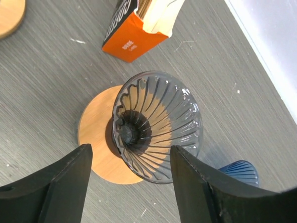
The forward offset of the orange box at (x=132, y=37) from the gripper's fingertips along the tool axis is 18cm.
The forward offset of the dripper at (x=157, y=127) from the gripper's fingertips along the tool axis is 8cm.
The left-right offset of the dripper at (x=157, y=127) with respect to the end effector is 3cm to the right.
